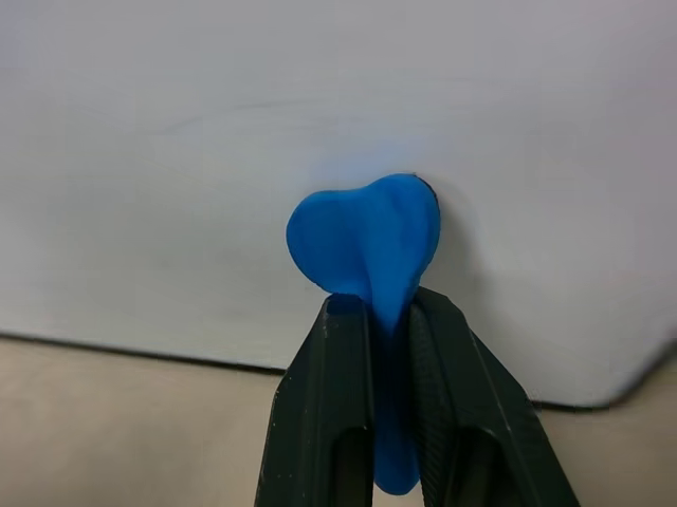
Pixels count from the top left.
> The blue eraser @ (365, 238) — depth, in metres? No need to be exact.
approximately 0.09 m
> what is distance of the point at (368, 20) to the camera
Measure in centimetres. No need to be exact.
approximately 7 cm
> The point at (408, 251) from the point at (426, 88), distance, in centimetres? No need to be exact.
approximately 3 cm
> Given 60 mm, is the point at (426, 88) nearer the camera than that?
no
